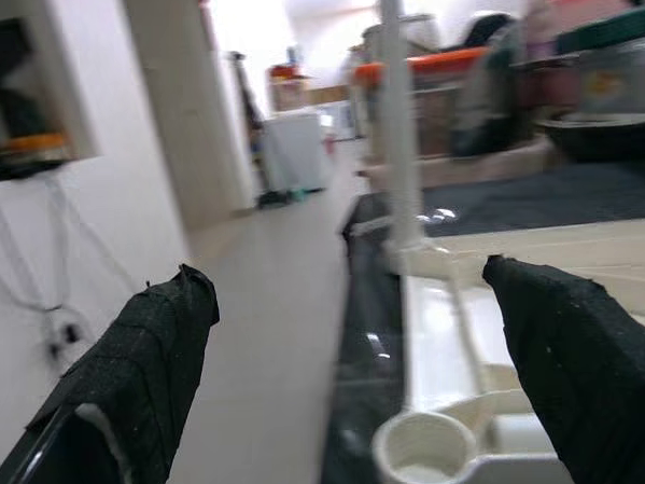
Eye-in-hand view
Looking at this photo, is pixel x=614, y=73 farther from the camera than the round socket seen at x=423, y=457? yes
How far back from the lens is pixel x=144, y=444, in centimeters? It's roughly 6.9 cm from the lens.
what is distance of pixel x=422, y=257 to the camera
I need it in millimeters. Roughly 521 mm.
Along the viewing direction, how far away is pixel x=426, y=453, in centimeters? Around 24.9 cm.
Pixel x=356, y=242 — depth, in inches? It's roughly 27.7 in from the lens.
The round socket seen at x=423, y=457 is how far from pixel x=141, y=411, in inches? approx 8.8 in
